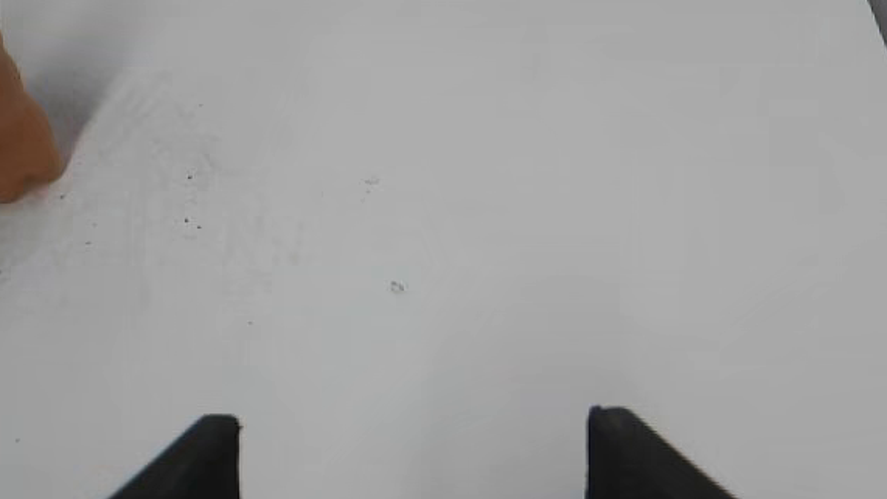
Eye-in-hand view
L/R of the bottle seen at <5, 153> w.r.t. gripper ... Left
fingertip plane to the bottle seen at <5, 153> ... 33.7 cm
